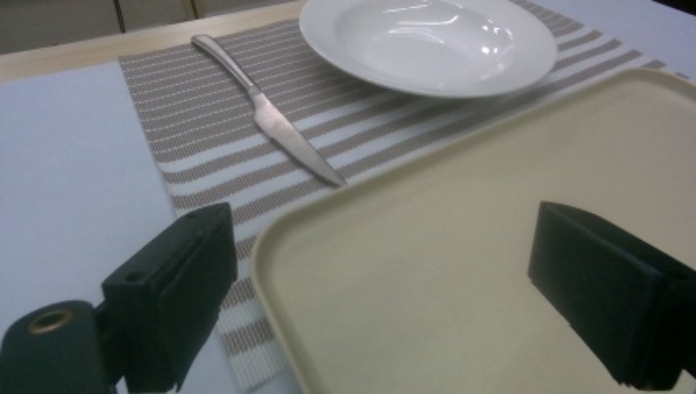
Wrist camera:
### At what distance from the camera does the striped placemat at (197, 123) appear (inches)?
9.9 in.

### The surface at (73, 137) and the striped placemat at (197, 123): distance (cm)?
8.0 cm.

